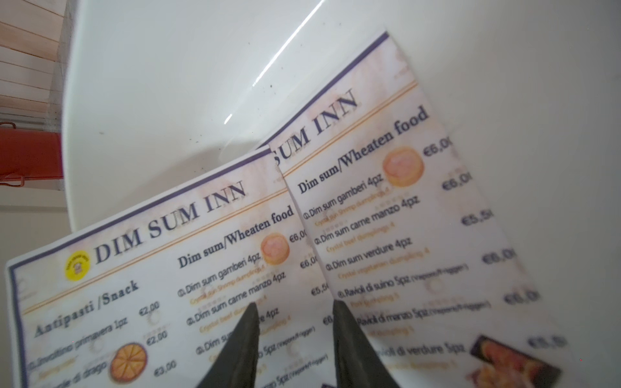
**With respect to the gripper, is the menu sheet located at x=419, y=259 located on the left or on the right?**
That's right.

